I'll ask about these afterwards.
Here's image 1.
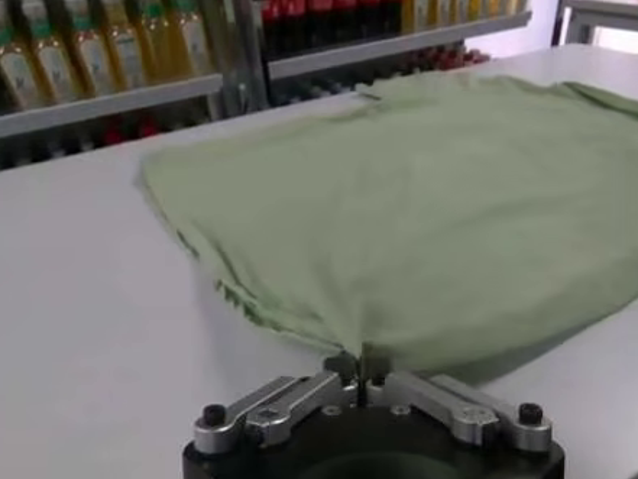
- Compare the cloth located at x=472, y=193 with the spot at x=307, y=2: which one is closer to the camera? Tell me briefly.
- The cloth located at x=472, y=193, I think.
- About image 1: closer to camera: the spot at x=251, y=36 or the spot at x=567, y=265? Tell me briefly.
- I'd say the spot at x=567, y=265.
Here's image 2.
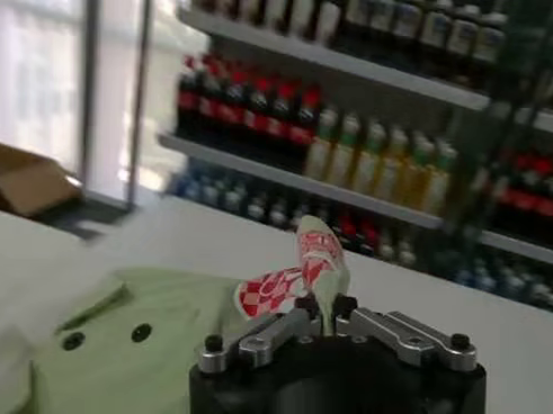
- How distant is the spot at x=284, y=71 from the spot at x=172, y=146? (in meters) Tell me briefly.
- Roughly 0.476 m.
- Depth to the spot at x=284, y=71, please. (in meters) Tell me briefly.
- 1.315 m from the camera.
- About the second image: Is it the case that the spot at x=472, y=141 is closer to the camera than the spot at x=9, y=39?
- yes
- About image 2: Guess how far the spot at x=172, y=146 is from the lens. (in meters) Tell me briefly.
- It's 1.170 m away.
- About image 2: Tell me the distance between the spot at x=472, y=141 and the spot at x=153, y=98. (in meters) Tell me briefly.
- Straight line: 1.289 m.
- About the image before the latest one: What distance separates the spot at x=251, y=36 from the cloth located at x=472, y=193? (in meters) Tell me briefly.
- About 0.799 m, straight-line.
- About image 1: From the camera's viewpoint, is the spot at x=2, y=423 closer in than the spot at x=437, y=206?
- yes
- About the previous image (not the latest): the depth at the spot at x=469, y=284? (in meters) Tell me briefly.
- Its depth is about 0.305 m.
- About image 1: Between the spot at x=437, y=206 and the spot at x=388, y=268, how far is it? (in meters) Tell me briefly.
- That's roughly 0.091 m.
